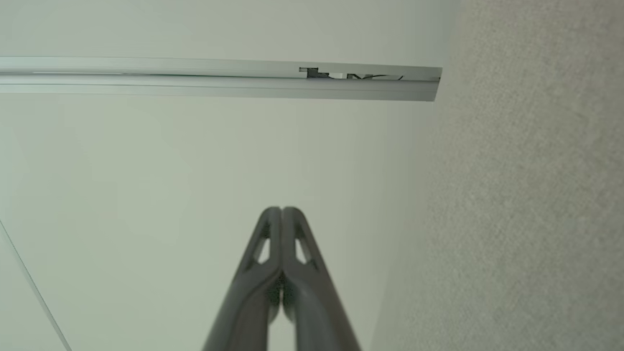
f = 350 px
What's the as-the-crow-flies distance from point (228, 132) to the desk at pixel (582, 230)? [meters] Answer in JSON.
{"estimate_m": 0.637}
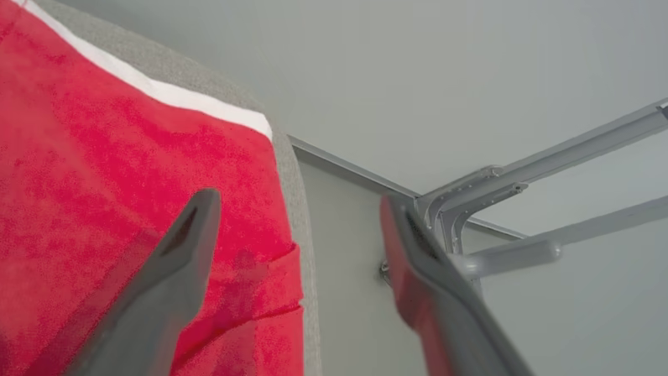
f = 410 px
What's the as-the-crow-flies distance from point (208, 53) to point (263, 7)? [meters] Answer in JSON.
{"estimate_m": 0.103}
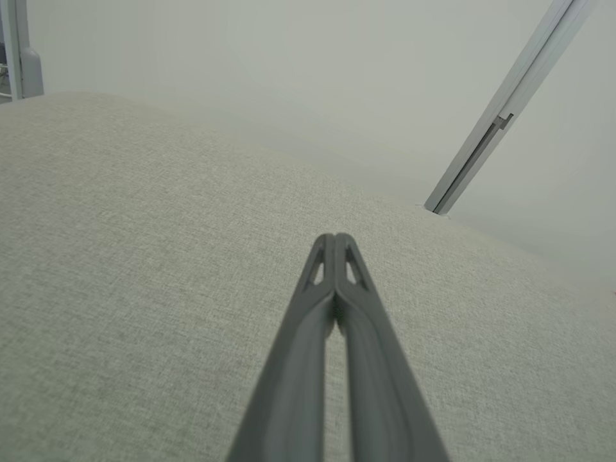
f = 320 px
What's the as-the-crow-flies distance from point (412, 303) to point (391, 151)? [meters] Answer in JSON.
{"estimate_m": 0.510}
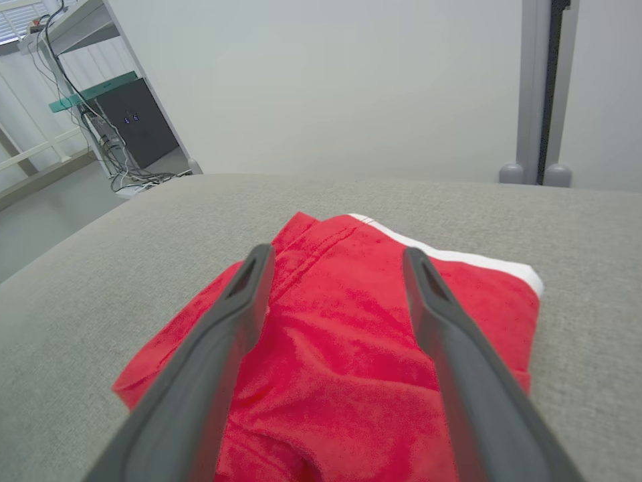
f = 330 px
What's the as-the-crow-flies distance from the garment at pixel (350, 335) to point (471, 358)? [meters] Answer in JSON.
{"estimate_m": 0.093}
